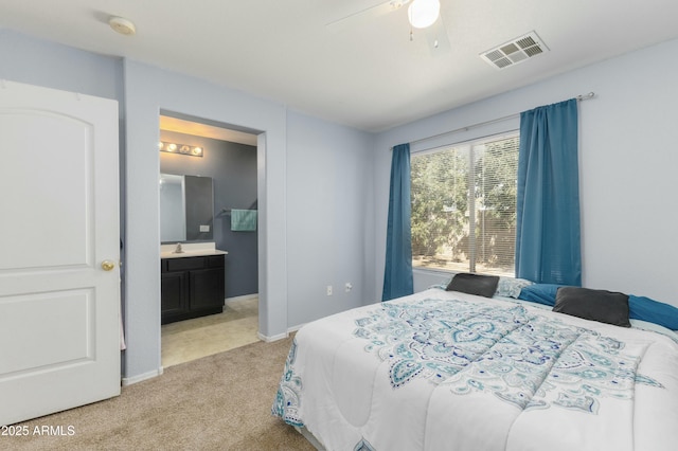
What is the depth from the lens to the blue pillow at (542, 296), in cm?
243.6
